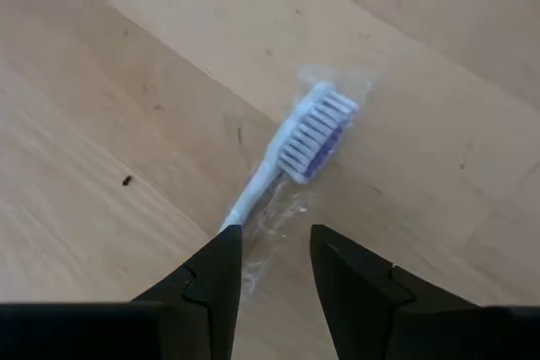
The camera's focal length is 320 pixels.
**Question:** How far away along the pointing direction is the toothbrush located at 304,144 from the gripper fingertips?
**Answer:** 0.4in

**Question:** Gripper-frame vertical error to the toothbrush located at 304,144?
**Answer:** up: 1.2in

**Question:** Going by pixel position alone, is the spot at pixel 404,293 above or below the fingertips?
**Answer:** below

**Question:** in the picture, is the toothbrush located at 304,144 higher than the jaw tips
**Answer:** yes

